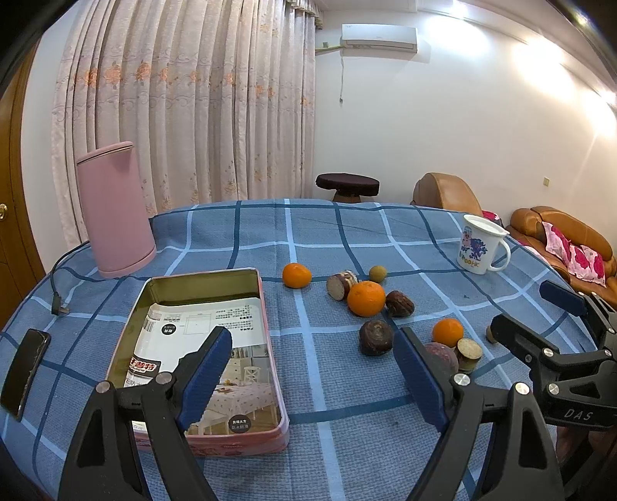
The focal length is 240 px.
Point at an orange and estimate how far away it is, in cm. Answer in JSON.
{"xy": [367, 296], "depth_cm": 27.3}
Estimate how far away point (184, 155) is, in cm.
104.7
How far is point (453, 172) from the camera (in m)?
2.081
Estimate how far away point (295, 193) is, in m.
2.375
